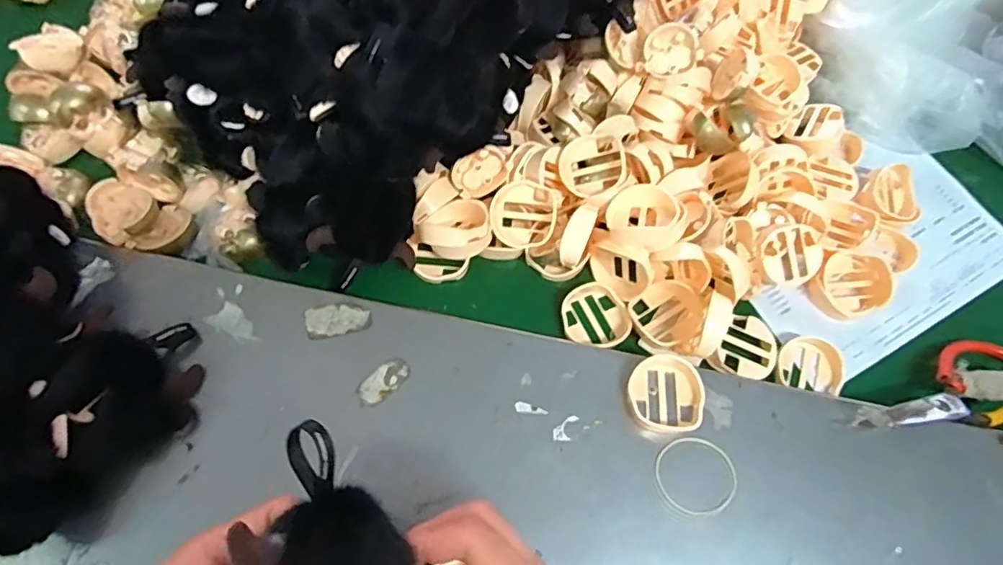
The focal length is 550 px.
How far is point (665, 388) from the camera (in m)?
0.410
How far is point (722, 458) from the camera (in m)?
0.397
